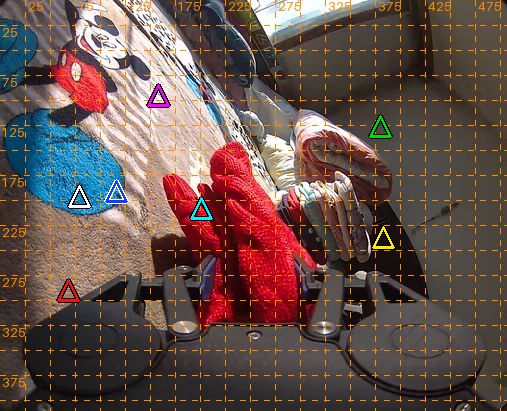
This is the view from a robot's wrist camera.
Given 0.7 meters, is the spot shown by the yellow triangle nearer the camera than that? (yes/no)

no

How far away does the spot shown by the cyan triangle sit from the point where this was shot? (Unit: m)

About 0.175 meters.

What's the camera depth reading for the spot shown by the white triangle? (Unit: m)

Close to 0.132 meters.

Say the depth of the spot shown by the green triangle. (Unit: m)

Maybe 1.676 meters.

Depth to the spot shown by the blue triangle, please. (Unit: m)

The spot shown by the blue triangle sits about 0.171 meters away.

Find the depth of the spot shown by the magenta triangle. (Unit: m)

I'd say 0.326 meters.

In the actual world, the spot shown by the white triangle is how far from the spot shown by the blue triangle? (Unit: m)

The distance is about 0.040 meters.

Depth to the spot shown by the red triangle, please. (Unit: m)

Around 0.096 meters.

